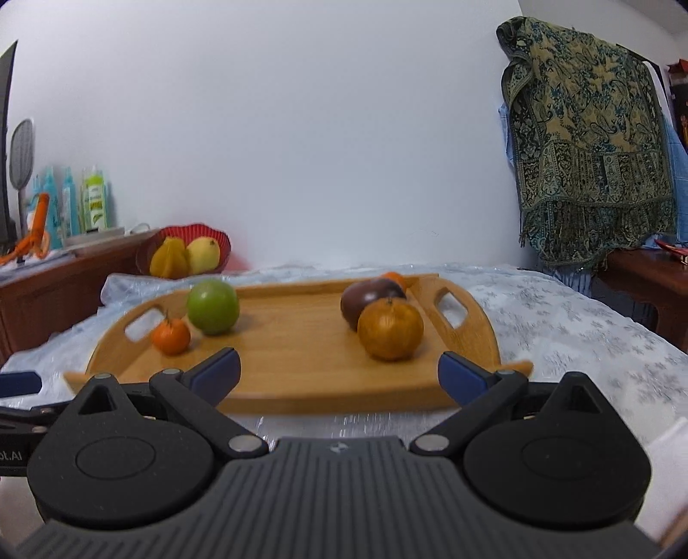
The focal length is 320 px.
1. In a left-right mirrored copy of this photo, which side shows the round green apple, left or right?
Right.
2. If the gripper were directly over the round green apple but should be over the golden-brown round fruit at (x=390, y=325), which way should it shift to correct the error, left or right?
Right.
